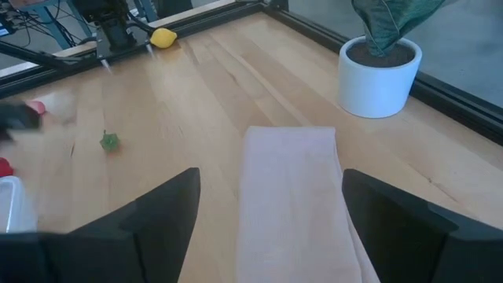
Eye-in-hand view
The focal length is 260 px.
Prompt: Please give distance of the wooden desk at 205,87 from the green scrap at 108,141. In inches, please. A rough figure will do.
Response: 7

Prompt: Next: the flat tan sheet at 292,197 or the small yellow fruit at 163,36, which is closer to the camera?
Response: flat tan sheet

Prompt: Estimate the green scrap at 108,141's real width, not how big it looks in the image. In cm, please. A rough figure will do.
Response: 3

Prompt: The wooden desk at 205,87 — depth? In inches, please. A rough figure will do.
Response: 18

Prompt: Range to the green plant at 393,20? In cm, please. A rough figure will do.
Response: 26

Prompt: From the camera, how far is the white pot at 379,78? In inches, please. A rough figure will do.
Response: 12

